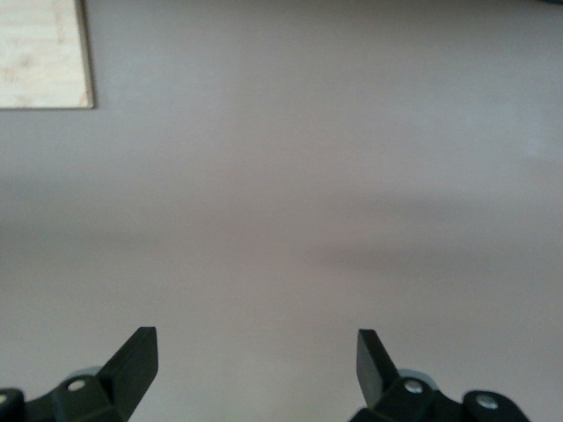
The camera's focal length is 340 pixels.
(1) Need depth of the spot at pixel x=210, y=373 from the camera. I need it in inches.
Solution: 25 inches
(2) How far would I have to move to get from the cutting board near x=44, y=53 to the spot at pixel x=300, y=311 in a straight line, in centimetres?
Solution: 58 centimetres
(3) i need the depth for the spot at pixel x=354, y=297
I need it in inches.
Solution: 24 inches
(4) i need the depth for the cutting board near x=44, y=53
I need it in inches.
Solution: 20 inches
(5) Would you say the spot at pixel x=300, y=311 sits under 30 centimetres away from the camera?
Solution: no
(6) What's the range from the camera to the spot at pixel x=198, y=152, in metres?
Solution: 0.54 metres
